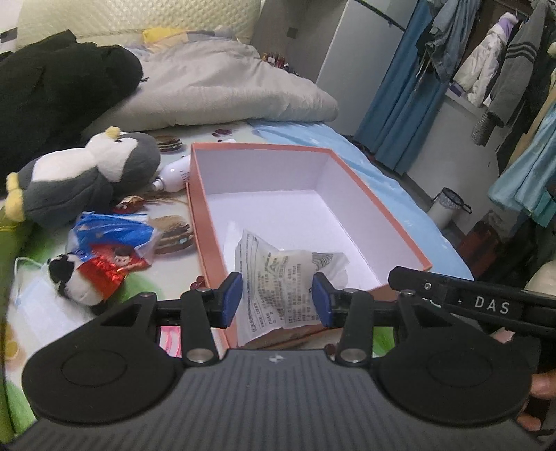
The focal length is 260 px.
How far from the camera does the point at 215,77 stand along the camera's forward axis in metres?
0.77

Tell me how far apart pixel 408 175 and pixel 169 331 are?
2.49m

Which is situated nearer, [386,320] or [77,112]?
[386,320]

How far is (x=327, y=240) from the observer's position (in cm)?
51.2

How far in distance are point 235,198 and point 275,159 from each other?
116 mm

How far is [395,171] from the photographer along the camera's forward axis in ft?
7.43

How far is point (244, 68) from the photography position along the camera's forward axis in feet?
3.56

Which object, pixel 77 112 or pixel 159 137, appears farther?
pixel 159 137

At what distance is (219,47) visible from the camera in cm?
111.2

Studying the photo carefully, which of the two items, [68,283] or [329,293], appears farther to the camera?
[68,283]

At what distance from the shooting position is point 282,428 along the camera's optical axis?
0.04 meters

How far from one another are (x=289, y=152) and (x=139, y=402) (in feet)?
1.71

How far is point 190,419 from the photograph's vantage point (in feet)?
0.12

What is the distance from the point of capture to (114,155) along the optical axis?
0.38 metres

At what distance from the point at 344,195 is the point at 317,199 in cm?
8.5

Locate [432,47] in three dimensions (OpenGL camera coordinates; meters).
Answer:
(0.817, 0.911, -0.968)

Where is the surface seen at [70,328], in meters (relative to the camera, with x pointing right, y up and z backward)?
(-0.277, -0.147, -0.240)

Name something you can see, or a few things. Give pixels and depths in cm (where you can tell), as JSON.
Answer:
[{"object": "box", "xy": [203, 222]}, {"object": "black garment", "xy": [52, 94]}, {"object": "little panda", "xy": [75, 281], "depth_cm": 23.4}, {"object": "penguin", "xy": [94, 173], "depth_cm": 35.6}, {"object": "printed white bag", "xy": [278, 271], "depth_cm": 15.3}, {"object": "face mask", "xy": [38, 295]}]
